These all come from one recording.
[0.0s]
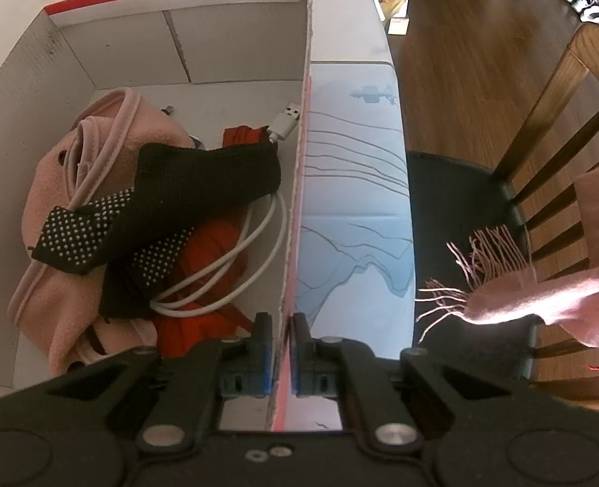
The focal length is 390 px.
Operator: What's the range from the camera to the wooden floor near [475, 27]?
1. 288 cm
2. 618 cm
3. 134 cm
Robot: 3
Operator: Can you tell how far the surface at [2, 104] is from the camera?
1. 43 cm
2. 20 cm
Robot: 2
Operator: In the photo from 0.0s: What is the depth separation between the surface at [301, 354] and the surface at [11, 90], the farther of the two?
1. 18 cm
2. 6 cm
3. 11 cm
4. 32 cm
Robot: 3
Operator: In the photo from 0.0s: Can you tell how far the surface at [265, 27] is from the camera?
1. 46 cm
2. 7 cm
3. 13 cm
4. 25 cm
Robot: 4
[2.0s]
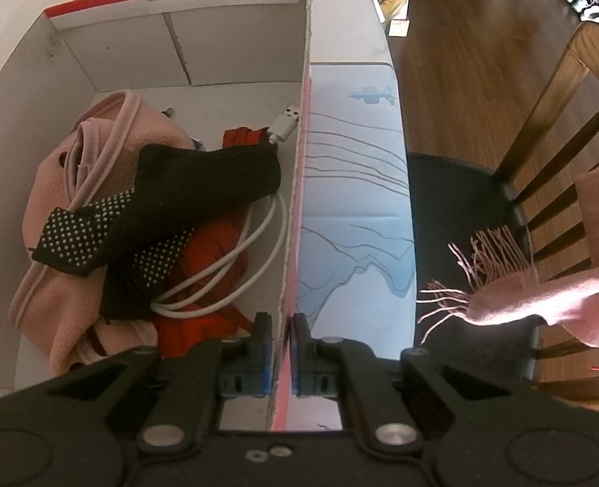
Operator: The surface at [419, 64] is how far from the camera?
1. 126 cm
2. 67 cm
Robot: 1
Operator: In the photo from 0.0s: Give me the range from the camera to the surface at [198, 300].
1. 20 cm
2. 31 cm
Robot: 1
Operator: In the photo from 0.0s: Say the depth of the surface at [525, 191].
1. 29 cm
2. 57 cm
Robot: 2
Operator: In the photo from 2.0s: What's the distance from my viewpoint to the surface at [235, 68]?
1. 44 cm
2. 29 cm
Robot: 2
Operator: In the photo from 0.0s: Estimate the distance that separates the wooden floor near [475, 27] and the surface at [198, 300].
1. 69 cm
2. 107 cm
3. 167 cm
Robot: 3
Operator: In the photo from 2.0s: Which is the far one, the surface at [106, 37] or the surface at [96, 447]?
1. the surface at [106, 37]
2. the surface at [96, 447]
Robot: 1
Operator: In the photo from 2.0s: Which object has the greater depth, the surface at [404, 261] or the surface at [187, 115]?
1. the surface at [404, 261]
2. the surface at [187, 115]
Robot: 2
